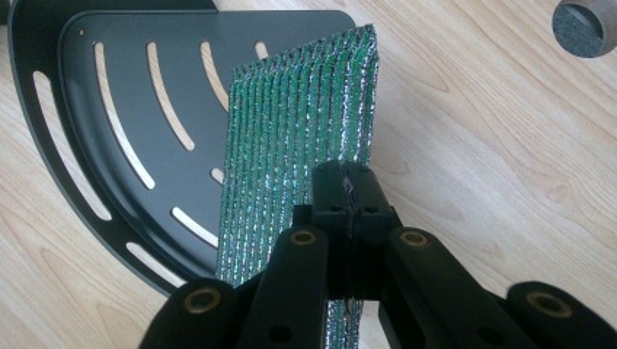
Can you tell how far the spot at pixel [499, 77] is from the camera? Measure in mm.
roughly 224 mm
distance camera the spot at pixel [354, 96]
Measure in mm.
roughly 114 mm
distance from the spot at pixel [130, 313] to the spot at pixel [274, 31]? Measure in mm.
roughly 229 mm
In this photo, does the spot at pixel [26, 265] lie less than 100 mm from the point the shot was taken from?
no
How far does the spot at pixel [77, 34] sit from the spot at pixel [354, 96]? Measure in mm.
roughly 236 mm
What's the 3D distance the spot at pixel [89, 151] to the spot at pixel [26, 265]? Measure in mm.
roughly 95 mm
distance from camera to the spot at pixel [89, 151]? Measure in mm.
roughly 230 mm
